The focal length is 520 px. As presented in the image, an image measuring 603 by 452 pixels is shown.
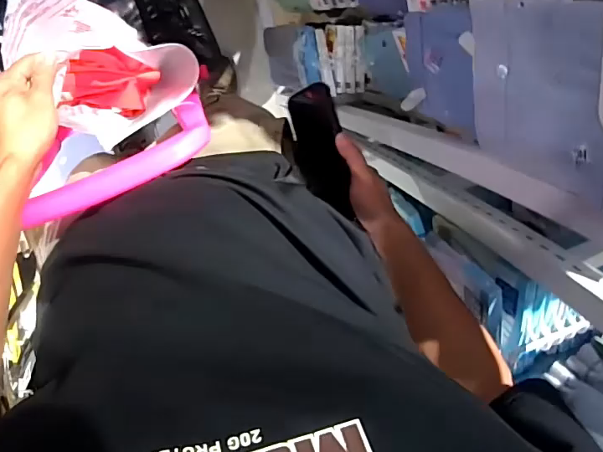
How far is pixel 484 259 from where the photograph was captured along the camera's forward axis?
57.6 cm

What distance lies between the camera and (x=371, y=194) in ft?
1.882

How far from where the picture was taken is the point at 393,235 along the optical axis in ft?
1.815

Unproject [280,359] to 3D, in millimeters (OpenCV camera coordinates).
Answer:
(-9, 68, 258)

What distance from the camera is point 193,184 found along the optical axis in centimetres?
44.0

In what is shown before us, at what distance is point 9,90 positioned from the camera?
1.269 ft

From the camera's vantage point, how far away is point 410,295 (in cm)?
51.9

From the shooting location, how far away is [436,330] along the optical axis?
0.477m

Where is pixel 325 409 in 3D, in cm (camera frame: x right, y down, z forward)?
(1.4, 8.5, 22.9)

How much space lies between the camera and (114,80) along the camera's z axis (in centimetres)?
59.2

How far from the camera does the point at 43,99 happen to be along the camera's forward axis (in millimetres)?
405

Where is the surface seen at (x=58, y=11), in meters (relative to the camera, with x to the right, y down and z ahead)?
(-0.296, -0.276, 0.555)
